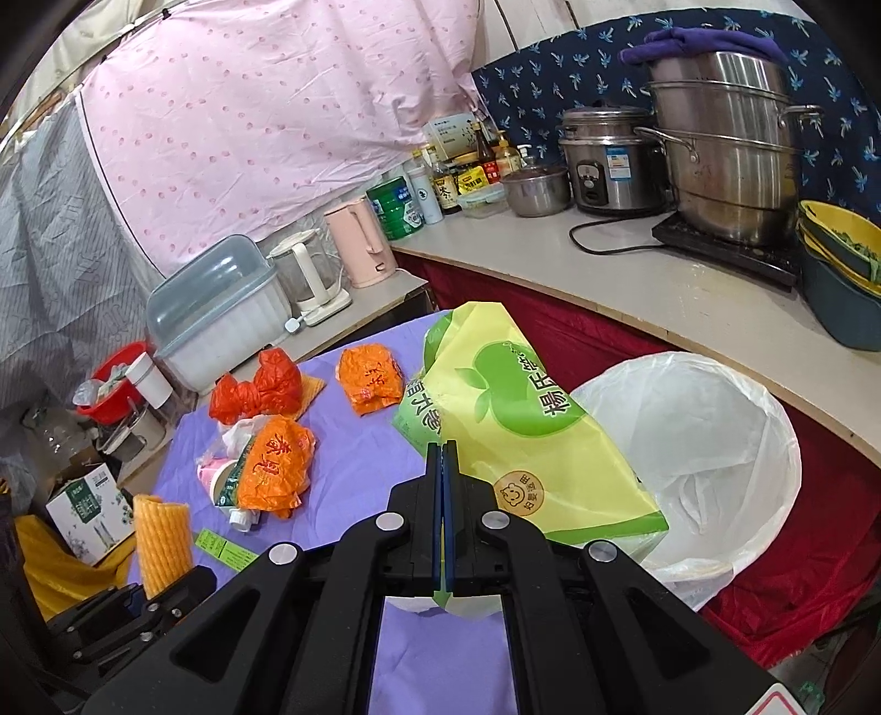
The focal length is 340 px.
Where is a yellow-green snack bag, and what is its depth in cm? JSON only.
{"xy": [484, 390], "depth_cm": 13.6}
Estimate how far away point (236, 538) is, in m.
0.342
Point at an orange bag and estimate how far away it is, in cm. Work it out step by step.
Position in the image: (368, 373)
Endpoints: (342, 386), (398, 367)
Size in pixels = sqrt((398 - 342)^2 + (386 - 367)^2) = 59 px
Physical size ≈ 8.5 cm
Distance from the camera = focal length * physical size / size in pixels = 340 * 8.5 / 59 = 49.0 cm
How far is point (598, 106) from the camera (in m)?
0.562
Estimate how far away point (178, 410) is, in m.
0.677
